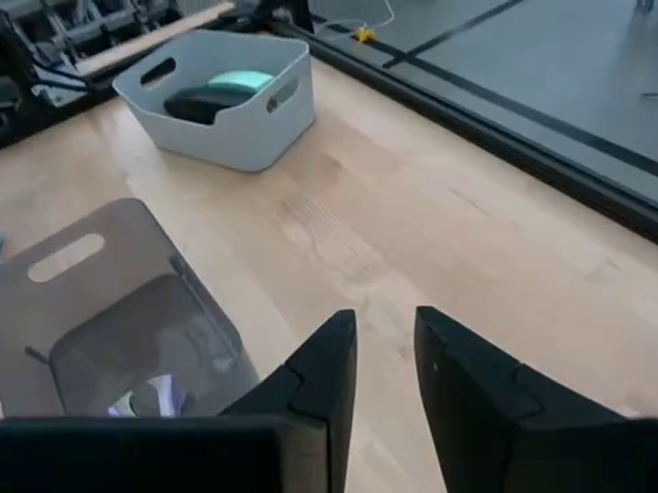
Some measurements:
Prompt: When you look at this picture and think about how far things are from the camera, which would you say is nearer, the surface at (499, 362) or the surface at (144, 291)?
Response: The surface at (499, 362)

Prompt: When you look at this picture and think about how far things are from the camera, which would you say is nearer, the surface at (598, 45) or the surface at (390, 37)?
Response: The surface at (598, 45)

Prompt: When you look at this picture and think about how far things are from the camera, which would you say is nearer, the surface at (102, 66) or the surface at (87, 199)?
Response: The surface at (87, 199)

Prompt: Find the depth of the surface at (136, 71).
Response: About 512 mm

Prompt: For the log: distance between the surface at (499, 362) and the surface at (102, 66)?
Response: About 800 mm

Prompt: What is the distance between the surface at (87, 199) and the surface at (598, 45), measured point to point?
Response: About 2550 mm

Prompt: How long would a straight line from the surface at (136, 71) to the surface at (390, 37) be?
Response: About 2452 mm

